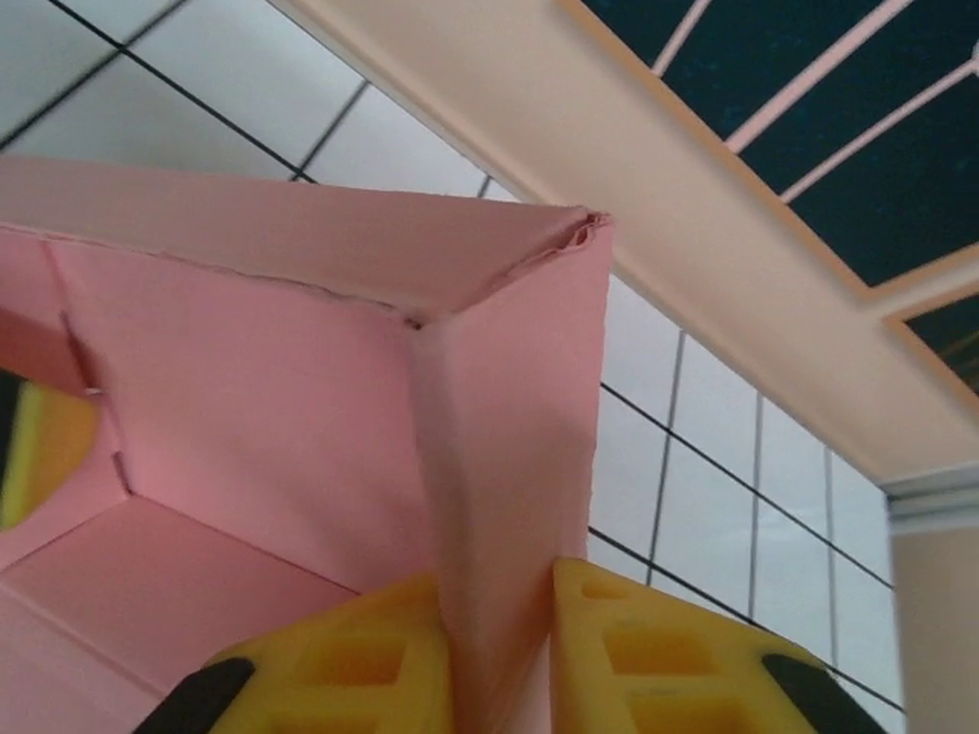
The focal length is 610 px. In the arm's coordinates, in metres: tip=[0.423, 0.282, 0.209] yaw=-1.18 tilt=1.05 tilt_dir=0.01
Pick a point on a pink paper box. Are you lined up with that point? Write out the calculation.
Pink paper box: at (291, 398)
Going straight down, the gripper lands at: (241, 650)
Offset right in the picture ≈ -0.027 m (measured in the arm's xy plane; from this camera angle, the point appears right of the landing spot)
Offset up in the picture ≈ 0.044 m
Picture right, in the arm's axes = (cos(yaw), sin(yaw)) = (cos(-1.18), sin(-1.18)) = (0.381, -0.925)
Picture up, in the arm's axes = (-sin(yaw), cos(yaw)) = (0.925, 0.381)
Move = offset right * picture right + offset up * picture up = -0.027 * (0.381, -0.925) + 0.044 * (0.925, 0.381) = (0.030, 0.042) m
New position = tip + move = (0.423, 0.282) + (0.030, 0.042) = (0.453, 0.324) m
Distance to move = sqrt(0.030^2 + 0.042^2) = 0.052 m
Lined up (within 0.02 m)? 0.052 >= 0.02, so no
